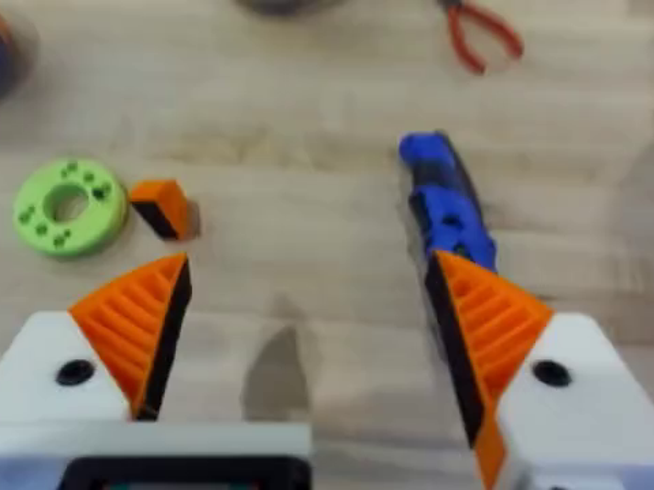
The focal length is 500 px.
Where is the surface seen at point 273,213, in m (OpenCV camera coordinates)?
(-0.047, -0.028, 0.431)

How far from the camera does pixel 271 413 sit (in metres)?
0.376

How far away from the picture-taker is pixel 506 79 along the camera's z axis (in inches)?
19.41

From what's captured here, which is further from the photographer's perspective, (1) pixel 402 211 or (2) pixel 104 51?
(2) pixel 104 51

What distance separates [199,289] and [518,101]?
1.131 ft

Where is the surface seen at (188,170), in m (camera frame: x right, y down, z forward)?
(-0.125, -0.067, 0.442)

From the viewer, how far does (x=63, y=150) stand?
44.4 centimetres

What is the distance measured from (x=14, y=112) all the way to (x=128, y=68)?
11.5 cm

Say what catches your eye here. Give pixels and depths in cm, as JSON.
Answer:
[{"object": "blue screwdriver", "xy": [446, 204], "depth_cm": 39.9}]

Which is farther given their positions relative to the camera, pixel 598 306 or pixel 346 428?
pixel 598 306

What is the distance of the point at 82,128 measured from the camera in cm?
45.3

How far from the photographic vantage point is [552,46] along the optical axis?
0.511m

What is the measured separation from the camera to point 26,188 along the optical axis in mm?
407

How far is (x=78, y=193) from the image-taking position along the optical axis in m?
0.422

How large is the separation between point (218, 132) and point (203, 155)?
2.8cm

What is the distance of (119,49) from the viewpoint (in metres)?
0.488

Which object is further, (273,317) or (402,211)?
(402,211)

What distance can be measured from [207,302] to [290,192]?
0.120m
